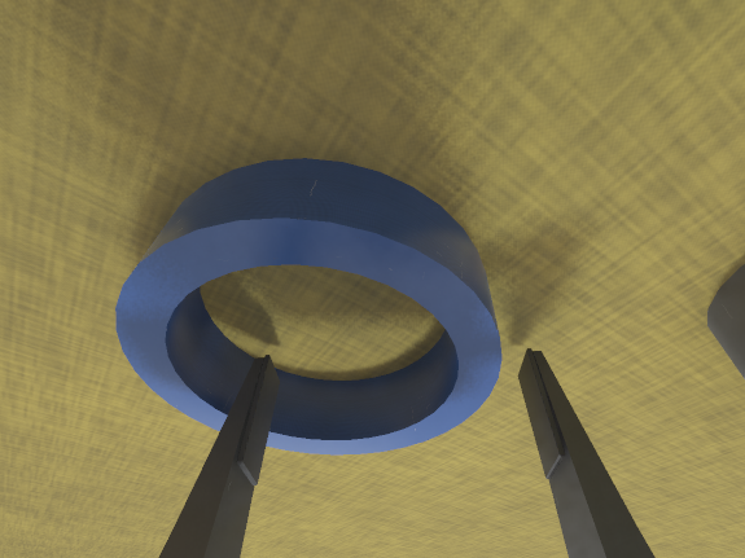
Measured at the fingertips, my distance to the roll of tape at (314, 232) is 0.062 meters.
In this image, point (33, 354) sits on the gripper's left.
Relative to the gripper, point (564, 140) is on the right.
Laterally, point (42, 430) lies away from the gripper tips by 0.161 meters left.
